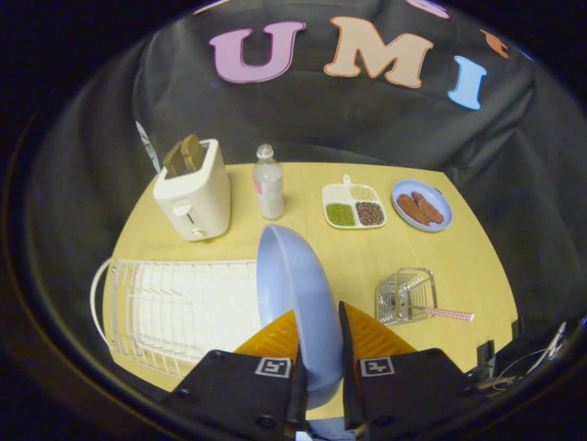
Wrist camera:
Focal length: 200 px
### Range to the basket at x=406, y=295 (centimetres)? Digits only.
32.7

### camera to the plate at x=296, y=294 distance pls
Answer in centimetres. Digits only.
9.2

### Length of the straight line joining the plate at x=296, y=294 and the surface at x=374, y=285 (centimetres)? Digits only.
33.7

### Range to the surface at x=280, y=224 (centimetres)? Digits only.
48.2

### In three-dimensional space, how far apart are the basket at x=406, y=295 and the surface at x=280, y=224 (centimetres)? Digits only.
33.7

### Looking at this photo, what's the depth of the surface at x=283, y=98 (centimetres)? Digits only.
56.6

### Let me know the depth of the surface at x=307, y=158. Answer in centimetres. Digits only.
79.1

